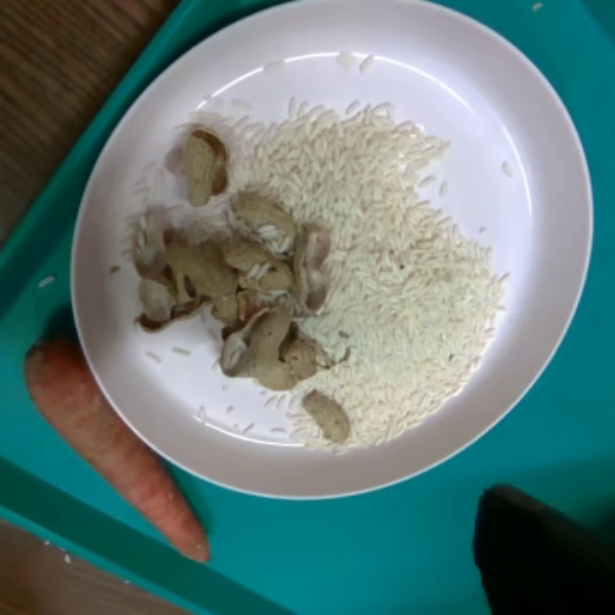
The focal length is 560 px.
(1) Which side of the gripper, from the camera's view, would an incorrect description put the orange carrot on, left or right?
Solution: right
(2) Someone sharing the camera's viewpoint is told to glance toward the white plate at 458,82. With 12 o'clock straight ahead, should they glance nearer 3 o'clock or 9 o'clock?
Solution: 3 o'clock
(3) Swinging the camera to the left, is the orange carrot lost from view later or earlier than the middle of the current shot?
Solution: later
